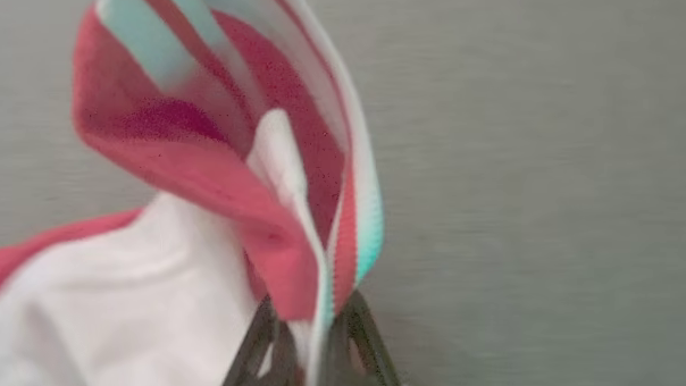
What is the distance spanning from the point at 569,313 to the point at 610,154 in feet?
0.22

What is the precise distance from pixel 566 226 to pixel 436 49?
0.331 ft

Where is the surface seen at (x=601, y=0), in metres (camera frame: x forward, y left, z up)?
(0.267, -0.115, 0.085)

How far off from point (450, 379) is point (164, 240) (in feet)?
0.32

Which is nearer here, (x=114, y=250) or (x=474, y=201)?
(x=114, y=250)

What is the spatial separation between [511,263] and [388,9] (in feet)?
0.47

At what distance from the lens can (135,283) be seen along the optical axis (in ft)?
0.48

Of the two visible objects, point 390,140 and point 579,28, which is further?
point 579,28

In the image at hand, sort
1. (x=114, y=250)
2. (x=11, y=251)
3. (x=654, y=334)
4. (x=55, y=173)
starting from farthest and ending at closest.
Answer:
(x=55, y=173) > (x=11, y=251) > (x=654, y=334) > (x=114, y=250)

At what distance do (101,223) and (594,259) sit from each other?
0.593 ft

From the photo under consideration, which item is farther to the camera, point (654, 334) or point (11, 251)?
point (11, 251)

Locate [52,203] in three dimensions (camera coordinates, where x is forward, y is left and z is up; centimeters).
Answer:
(22.9, 12.2, -0.4)

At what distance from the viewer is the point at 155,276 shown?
14.4 cm

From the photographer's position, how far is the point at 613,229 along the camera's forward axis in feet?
0.65

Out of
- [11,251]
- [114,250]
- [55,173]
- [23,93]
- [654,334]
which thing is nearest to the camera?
[114,250]

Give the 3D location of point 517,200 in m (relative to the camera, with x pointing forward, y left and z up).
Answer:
(0.209, -0.063, -0.003)

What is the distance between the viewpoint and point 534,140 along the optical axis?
0.22 meters

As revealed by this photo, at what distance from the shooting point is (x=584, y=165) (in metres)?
0.21

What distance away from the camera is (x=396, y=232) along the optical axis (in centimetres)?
20.5

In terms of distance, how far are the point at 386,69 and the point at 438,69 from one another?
22mm

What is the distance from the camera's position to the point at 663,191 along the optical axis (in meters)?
0.21

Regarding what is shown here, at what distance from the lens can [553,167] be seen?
0.21 metres

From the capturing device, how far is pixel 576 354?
0.577 feet
